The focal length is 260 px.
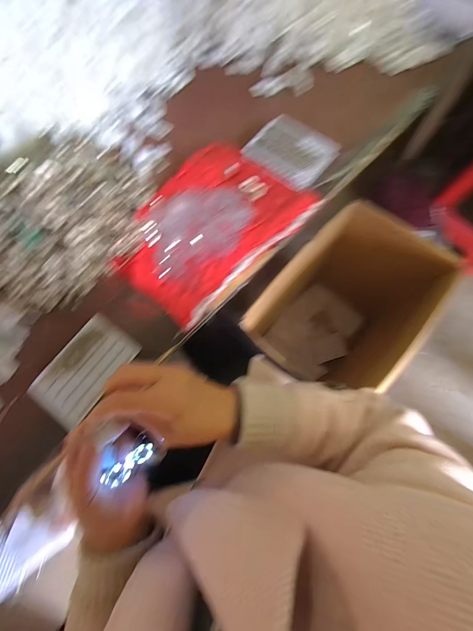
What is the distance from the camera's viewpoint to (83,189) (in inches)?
15.39

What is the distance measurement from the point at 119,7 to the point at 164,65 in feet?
0.339

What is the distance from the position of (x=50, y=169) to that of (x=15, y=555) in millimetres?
897

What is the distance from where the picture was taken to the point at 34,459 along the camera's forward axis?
1.259 ft

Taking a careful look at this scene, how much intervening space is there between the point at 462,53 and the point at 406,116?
0.737 m

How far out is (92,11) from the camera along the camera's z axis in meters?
0.462

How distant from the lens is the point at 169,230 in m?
0.440

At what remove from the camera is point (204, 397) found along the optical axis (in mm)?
244

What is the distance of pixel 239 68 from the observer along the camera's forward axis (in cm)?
57.5

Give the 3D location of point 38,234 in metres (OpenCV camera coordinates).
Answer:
(-0.256, -0.105, 0.343)

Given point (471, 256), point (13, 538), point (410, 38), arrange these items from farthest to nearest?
point (471, 256), point (13, 538), point (410, 38)

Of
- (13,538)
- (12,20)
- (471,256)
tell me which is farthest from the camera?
(471,256)

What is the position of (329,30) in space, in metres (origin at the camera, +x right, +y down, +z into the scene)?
(0.190, -0.584, 0.541)

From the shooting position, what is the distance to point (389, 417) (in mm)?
283

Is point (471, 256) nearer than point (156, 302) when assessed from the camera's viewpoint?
No

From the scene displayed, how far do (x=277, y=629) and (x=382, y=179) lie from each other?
160.4 cm

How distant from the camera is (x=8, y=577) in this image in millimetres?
640

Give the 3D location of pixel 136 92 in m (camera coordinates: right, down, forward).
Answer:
(-0.200, -0.442, 0.526)

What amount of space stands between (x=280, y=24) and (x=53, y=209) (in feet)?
2.034

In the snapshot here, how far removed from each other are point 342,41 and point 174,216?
1.702ft

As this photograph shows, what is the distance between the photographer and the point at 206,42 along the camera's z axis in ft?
1.845

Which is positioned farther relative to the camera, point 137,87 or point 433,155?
point 433,155

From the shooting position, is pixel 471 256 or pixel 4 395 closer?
pixel 4 395
